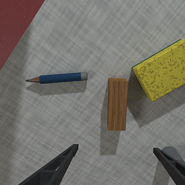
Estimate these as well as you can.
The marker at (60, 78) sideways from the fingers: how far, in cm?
7.7 cm to the left, more or less.
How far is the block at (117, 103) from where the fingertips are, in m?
Something like 0.091 m.
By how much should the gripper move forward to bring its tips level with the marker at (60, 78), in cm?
8.9 cm or so.
